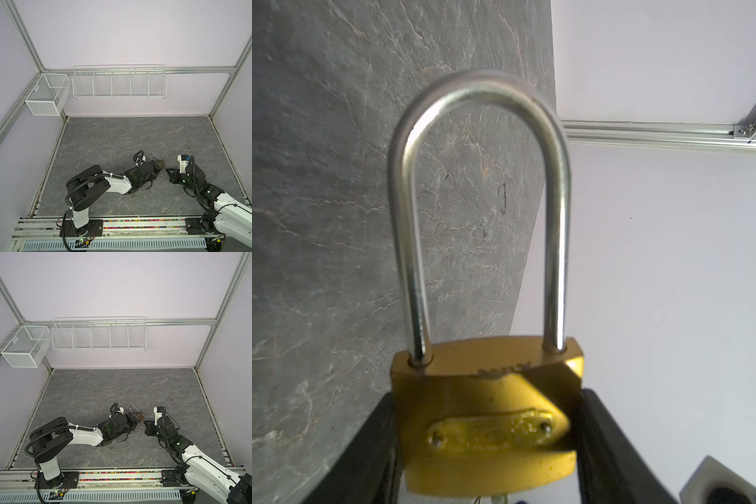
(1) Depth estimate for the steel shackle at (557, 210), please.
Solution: 7 cm
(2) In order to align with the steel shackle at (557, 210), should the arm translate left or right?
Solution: Right
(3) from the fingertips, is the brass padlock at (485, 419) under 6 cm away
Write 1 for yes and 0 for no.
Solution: 1
